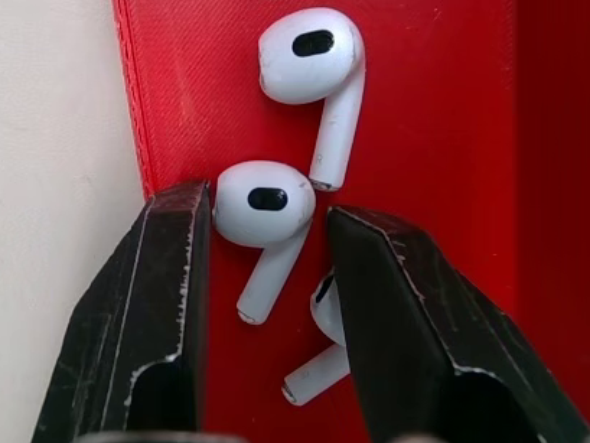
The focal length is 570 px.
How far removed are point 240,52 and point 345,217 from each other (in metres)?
0.033

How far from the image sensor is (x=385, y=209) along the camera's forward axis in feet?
0.357

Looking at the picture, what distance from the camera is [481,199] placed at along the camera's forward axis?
11.1 cm

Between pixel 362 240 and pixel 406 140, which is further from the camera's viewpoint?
pixel 406 140

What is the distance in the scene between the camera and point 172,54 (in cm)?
9.4

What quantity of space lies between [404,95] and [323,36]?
0.076ft

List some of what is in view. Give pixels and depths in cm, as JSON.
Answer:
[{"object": "earbud", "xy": [264, 204], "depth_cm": 9.3}]

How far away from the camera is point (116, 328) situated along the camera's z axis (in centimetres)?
6.2

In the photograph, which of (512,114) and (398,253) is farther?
(512,114)

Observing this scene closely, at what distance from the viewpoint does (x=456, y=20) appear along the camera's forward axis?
0.329 feet

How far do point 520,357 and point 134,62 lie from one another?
0.237 feet

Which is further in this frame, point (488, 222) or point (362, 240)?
point (488, 222)

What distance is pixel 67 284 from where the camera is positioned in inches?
4.19

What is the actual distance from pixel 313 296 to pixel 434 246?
3.4 cm

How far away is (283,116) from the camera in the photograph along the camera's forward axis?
0.329 feet

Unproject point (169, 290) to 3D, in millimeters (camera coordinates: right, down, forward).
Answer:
(-14, 8, 65)

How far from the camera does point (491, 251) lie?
0.376 ft

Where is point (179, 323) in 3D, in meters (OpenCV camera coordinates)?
(-0.012, 0.011, 0.061)
